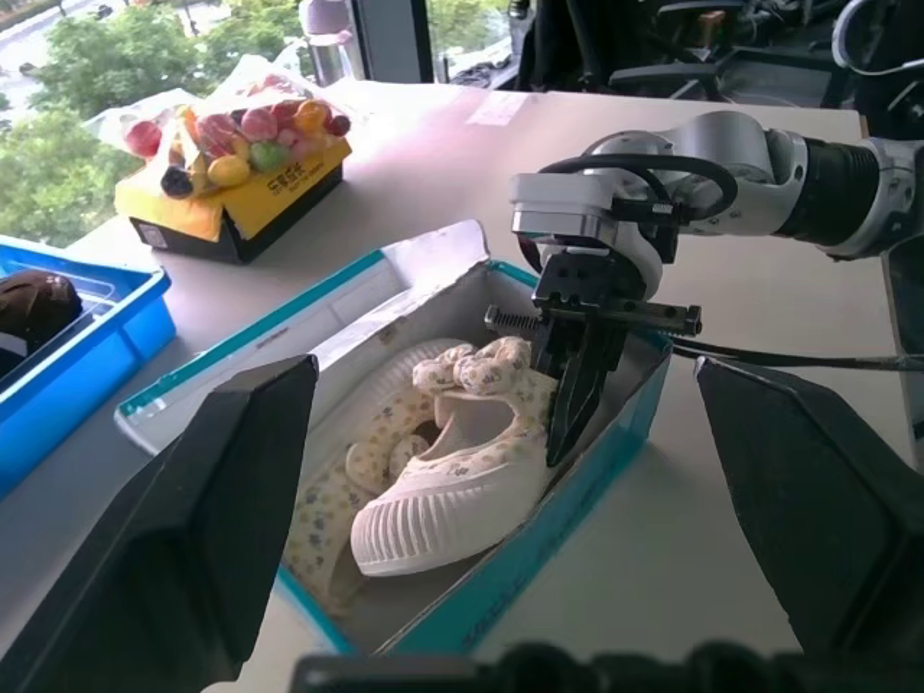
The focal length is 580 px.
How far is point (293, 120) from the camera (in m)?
0.52
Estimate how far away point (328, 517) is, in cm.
27.0
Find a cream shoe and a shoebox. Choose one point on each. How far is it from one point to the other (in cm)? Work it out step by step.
Cream shoe: pixel (462, 478), depth ≈ 23.5 cm
Shoebox: pixel (578, 493), depth ≈ 26.9 cm
Gap across the image ≈ 5.6 cm
Depth gap = 26.9 - 23.5 = 3.4 cm
Total distance = √(gap across the image² + depth gap²) = √(5.6² + 3.4²) = 6.6 cm
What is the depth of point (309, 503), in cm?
27.1
